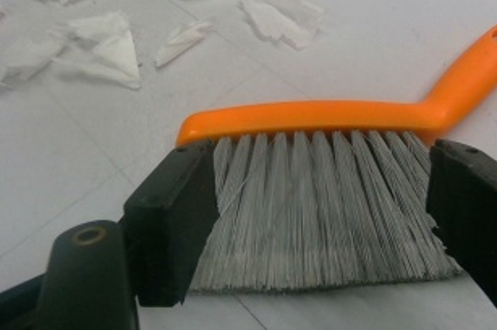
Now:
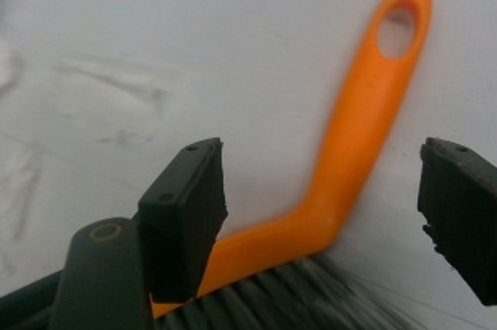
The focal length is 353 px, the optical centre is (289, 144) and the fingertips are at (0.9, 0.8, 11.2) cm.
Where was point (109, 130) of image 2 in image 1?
[270, 35]
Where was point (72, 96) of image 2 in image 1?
[253, 11]
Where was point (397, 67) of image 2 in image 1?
out of view
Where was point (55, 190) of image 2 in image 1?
[209, 53]
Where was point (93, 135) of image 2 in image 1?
[257, 32]
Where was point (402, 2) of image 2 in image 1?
out of view
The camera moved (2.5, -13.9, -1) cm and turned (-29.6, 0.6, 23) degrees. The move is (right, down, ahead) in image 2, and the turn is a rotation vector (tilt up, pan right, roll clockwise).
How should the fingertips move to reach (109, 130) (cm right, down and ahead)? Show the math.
Match in image 1: (270, 35)
Lens distortion: small
With the camera's turn undone = (270, 35) rotated by (29.6, -0.6, -23) degrees = (156, -197)
Disparity in y = -197 - 130 = -327 px
Pixels from centre = -197 - 144 = -341 px
Depth = (focal length · move down - pixels from centre · move ahead) / disparity = (353 · (-13.9) - (-341) · (-1)) / (-327) = (-4906.7 - 341) / (-327) = -5247.7 / (-327) = 16.0 cm
Right of the camera = (x - centre x) · depth / focal length = (109 - 289) · 16.0 / 353 = -8.2 cm
Down from the camera = (y - centre y) · depth / focal length = (130 - 144) · 16.0 / 353 = -0.6 cm
Offset = (right, down, depth) - fingertips = (-8.2, -0.6, 16.0) - (0.9, 0.8, 11.2) = (-9.1, -1.4, 4.8) cm
Would the fingertips close on that exact spot? no
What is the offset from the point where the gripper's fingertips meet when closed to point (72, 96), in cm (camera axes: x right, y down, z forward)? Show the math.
Match in image 1: (253, 11)
Lens distortion: small
With the camera's turn undone = (253, 11) rotated by (29.6, -0.6, -23) degrees = (115, -229)
Disparity in y = -229 - 96 = -325 px
Pixels from centre = -229 - 144 = -373 px
Depth = (focal length · move down - pixels from centre · move ahead) / disparity = (353 · (-13.9) - (-373) · (-1)) / (-325) = (-4906.7 - 373) / (-325) = -5279.7 / (-325) = 16.2 cm
Right of the camera ≈ -10.1 cm
Down from the camera ≈ -2.3 cm
Offset = (right, down, depth) - fingertips = (-10.1, -2.3, 16.2) - (0.9, 0.8, 11.2) = (-11.0, -3.1, 5.0) cm
Would the fingertips close on that exact spot? no
